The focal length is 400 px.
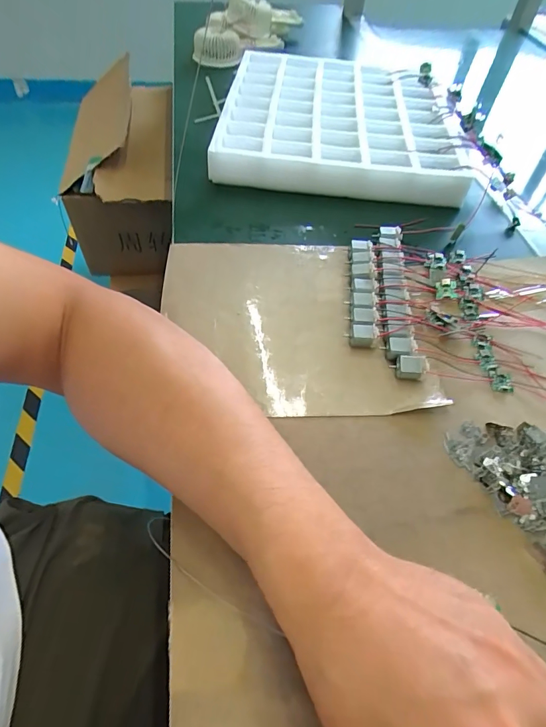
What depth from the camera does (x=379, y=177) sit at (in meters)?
0.469

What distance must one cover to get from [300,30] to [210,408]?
856mm

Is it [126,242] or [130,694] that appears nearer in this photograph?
[130,694]

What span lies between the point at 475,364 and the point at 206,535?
0.259 metres

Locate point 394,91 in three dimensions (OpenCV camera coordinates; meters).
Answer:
(0.182, -0.407, 0.600)

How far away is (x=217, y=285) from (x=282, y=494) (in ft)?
0.798

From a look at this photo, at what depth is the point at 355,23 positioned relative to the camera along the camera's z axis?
861 mm

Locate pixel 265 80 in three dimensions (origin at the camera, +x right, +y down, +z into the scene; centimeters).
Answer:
(-1.1, -41.5, 59.0)

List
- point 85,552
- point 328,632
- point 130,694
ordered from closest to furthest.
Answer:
point 328,632 < point 130,694 < point 85,552

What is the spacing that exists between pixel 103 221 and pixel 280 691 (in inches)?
41.57

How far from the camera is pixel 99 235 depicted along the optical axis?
1.039m

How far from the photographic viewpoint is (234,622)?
233 mm

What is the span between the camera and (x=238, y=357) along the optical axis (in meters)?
0.346

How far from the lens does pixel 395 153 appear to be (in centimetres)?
49.3

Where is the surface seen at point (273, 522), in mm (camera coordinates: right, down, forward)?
(0, 75, 190)

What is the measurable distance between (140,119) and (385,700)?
49.56 inches

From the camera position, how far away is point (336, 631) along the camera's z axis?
170 mm

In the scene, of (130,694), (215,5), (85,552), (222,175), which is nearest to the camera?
(130,694)

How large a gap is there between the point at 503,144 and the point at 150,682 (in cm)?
162.0

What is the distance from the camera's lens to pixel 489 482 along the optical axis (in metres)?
0.287

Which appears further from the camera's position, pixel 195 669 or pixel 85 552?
pixel 85 552

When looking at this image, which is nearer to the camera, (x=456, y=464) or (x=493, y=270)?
(x=456, y=464)

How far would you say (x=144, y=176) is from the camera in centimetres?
86.1
